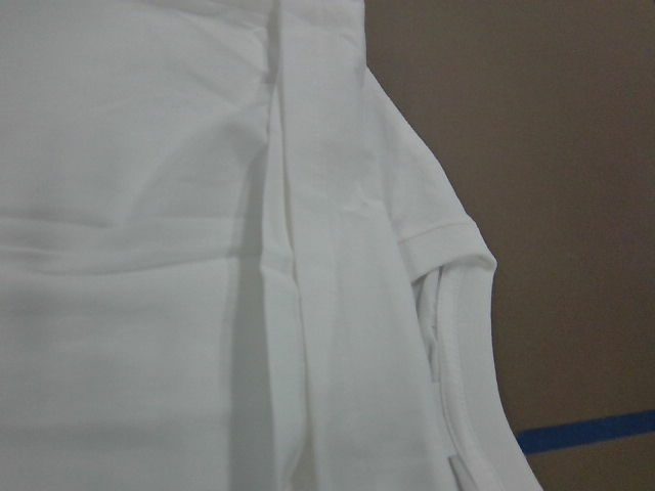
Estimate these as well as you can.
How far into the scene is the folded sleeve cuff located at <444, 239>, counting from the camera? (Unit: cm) about 23.1 centimetres
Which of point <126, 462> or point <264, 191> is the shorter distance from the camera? point <126, 462>
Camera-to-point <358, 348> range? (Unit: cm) about 19.8 centimetres
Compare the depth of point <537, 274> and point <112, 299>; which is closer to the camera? point <112, 299>
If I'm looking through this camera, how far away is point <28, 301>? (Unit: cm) about 17.7 centimetres
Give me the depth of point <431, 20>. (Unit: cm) about 33.1 centimetres
